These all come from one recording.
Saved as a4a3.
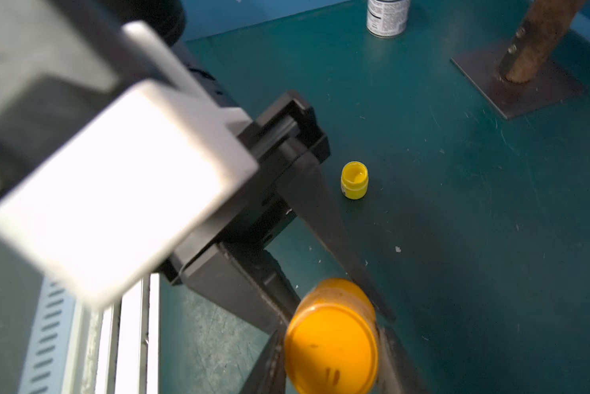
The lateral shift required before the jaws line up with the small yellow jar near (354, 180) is 30 mm right.
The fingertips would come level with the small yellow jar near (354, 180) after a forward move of 231 mm.
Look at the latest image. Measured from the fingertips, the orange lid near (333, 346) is 12 mm away.
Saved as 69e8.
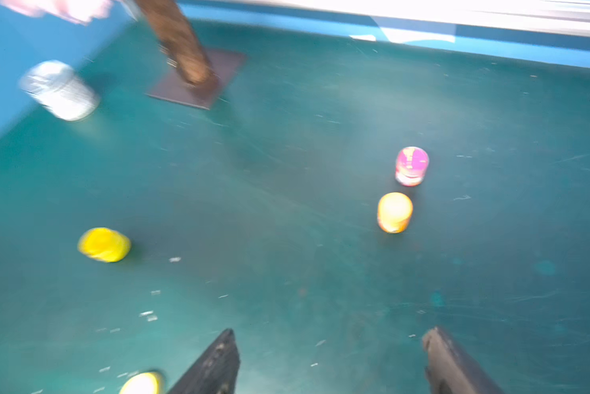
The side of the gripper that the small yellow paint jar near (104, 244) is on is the left.
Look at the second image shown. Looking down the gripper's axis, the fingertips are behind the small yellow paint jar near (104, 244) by 201 mm.
